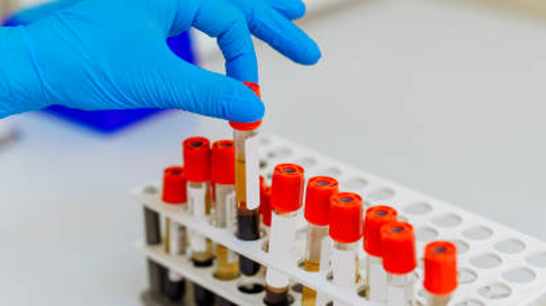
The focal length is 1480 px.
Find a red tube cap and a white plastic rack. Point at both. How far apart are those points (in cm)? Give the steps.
Red tube cap: pixel (398, 247), depth ≈ 67.1 cm
White plastic rack: pixel (478, 299), depth ≈ 69.3 cm
Gap across the image ≈ 4.7 cm
Depth gap = 69.3 − 67.1 = 2.2 cm
Straight-line distance = √(gap across the image² + depth gap²) = √(4.7² + 2.2²) = 5.2 cm
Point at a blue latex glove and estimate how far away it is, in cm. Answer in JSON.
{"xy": [110, 55], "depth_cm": 73.8}
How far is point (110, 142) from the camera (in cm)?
100.9
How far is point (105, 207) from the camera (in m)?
0.922
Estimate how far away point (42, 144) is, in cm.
100.9
